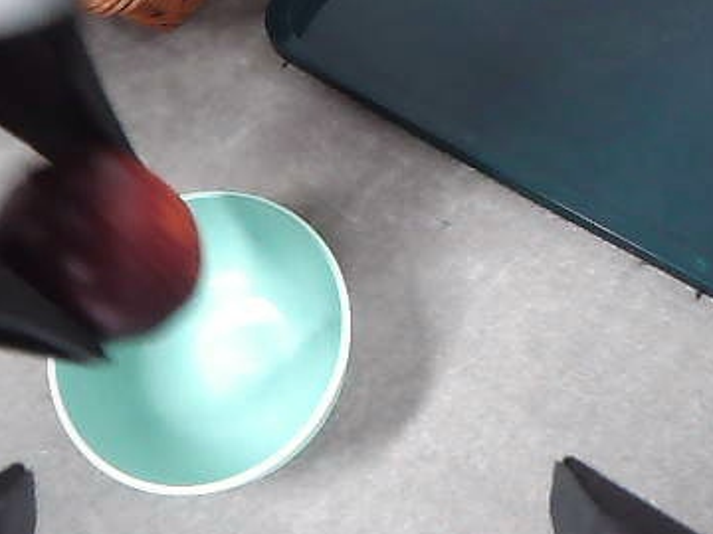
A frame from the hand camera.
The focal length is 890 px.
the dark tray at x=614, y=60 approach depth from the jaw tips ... 0.295 meters
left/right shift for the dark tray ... right 0.140 meters
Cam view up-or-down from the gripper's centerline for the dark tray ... up
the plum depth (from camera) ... 0.225 meters
